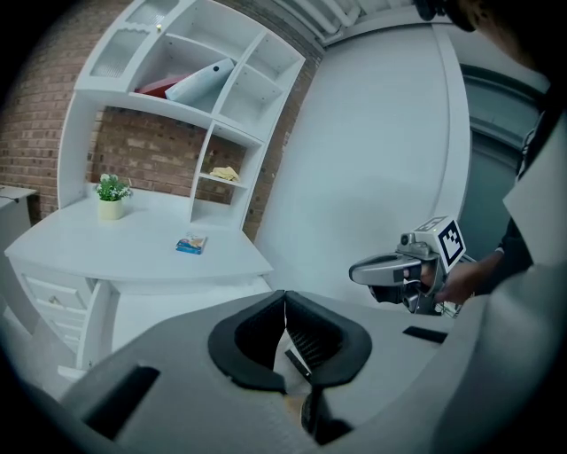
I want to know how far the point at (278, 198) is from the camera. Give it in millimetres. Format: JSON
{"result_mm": 1044}

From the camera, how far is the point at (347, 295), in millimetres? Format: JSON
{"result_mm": 569}

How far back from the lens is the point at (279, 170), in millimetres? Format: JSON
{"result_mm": 1072}

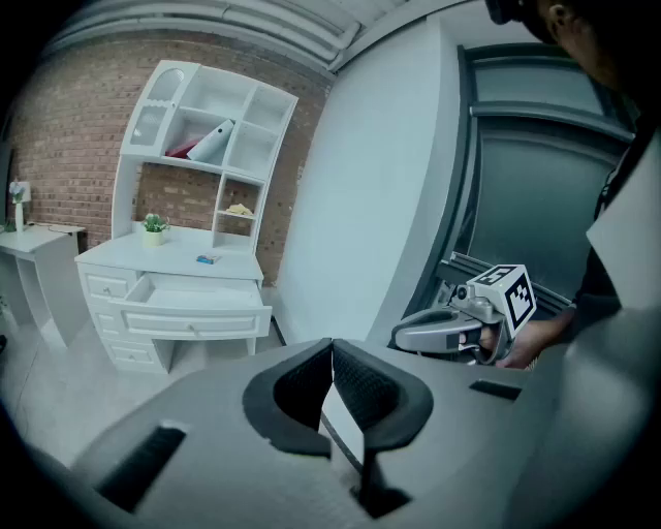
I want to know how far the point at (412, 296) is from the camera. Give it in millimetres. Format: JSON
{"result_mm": 664}

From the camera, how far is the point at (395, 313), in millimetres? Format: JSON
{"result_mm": 629}

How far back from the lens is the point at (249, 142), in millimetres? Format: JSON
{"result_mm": 921}

